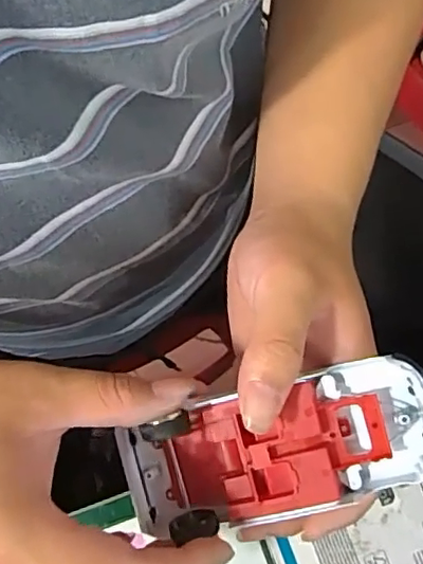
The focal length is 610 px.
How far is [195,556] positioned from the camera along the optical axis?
0.686 ft

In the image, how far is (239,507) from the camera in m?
0.239

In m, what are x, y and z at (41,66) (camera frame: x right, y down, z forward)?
(-0.065, -0.082, 0.240)

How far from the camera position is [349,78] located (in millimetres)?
307

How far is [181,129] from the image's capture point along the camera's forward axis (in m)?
0.307

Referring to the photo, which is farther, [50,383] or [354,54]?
[354,54]

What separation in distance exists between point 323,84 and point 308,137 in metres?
0.029

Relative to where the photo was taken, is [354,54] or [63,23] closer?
[63,23]

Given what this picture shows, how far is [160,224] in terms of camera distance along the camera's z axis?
0.336m

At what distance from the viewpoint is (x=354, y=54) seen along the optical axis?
0.308m

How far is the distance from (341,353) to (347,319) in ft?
0.049

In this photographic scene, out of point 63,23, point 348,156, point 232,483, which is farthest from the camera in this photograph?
point 348,156

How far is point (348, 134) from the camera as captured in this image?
301mm

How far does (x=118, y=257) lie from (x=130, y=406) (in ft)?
0.392

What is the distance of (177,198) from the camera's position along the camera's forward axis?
0.333 metres

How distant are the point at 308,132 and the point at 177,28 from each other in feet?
0.312

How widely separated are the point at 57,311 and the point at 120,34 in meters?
0.165

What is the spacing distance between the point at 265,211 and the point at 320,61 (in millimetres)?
87

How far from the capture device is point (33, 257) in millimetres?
295

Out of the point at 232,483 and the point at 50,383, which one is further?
the point at 232,483

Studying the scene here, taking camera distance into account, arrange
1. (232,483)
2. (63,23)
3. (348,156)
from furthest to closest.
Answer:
1. (348,156)
2. (232,483)
3. (63,23)

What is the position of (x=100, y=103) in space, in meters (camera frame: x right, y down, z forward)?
(-0.047, -0.076, 0.266)

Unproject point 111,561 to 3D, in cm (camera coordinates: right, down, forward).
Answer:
(-3.2, 9.0, 19.0)
